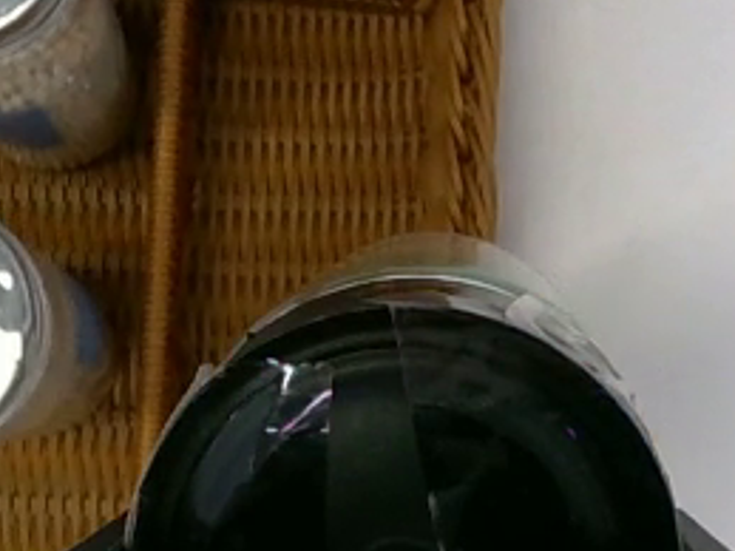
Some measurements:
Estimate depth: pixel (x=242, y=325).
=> The camera sees pixel (x=242, y=325) at a depth of 39.8cm.
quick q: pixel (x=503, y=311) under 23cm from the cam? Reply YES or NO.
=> YES.
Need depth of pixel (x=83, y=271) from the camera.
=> Along the camera's viewing axis, pixel (x=83, y=271) is 39.5cm out.
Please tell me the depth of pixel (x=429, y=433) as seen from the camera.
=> Pixel (x=429, y=433) has a depth from the camera of 10.6cm.
